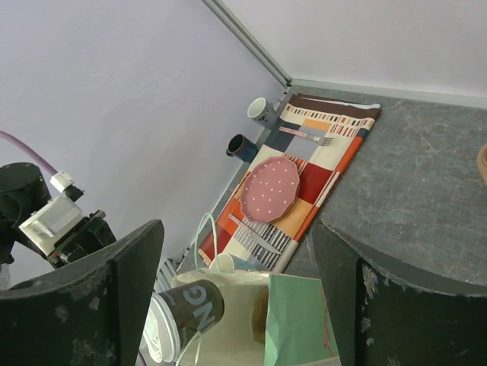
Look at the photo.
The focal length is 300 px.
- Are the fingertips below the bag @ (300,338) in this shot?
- no
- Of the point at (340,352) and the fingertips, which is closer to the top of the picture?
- the fingertips
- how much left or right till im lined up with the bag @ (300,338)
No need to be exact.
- right 8 cm
